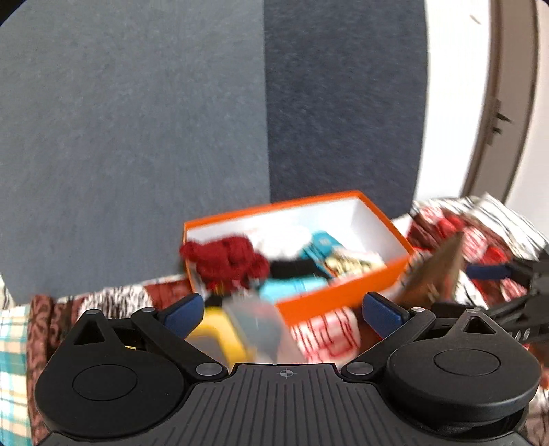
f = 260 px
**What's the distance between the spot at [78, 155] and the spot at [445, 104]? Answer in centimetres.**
85.0 cm.

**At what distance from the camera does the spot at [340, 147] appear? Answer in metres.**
0.444 m.

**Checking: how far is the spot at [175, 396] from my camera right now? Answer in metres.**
0.047 m.

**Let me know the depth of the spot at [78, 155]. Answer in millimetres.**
278 mm.

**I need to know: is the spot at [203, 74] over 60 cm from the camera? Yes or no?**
No.

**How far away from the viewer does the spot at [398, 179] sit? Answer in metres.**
0.528 m.

